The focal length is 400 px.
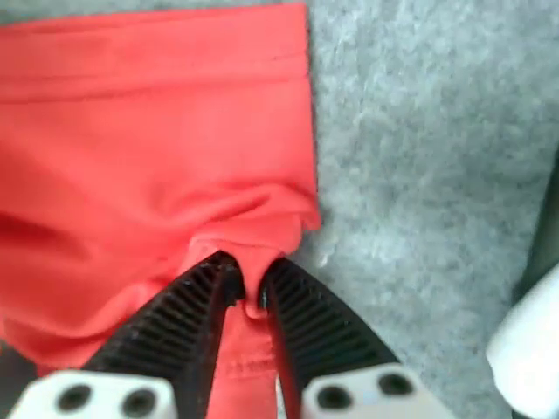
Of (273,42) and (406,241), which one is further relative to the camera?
(406,241)

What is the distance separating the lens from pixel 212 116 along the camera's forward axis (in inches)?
4.44

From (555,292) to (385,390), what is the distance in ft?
0.24

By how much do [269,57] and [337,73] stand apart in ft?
0.07

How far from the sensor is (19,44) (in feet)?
0.35

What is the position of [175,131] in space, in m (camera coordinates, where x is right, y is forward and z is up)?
(-0.028, 0.115, 0.021)

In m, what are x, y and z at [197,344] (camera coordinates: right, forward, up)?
(-0.017, 0.090, -0.031)

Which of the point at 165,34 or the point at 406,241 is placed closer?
the point at 165,34

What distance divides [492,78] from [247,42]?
0.07 m

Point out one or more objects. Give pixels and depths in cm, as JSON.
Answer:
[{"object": "red shirt", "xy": [157, 148], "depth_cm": 11.7}]

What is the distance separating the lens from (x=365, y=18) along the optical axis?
10.3 centimetres

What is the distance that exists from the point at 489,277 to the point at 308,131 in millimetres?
86

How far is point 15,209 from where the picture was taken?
0.12 metres

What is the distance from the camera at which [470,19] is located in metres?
0.10

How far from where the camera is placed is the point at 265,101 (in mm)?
111

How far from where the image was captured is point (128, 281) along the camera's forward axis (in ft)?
0.44

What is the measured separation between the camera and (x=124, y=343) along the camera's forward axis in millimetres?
87

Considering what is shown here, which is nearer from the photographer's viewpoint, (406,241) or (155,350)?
(155,350)
